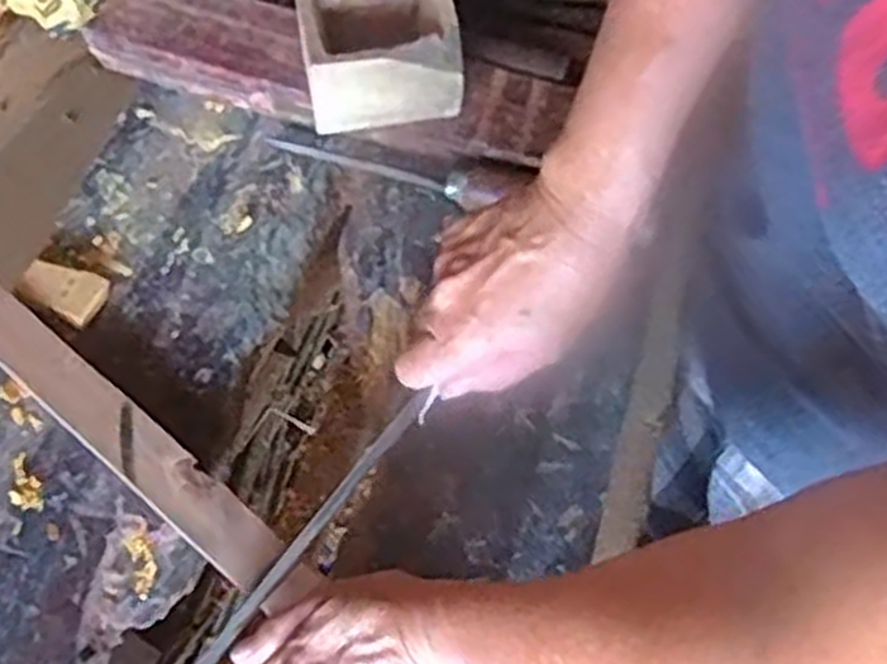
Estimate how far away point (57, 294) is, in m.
0.61
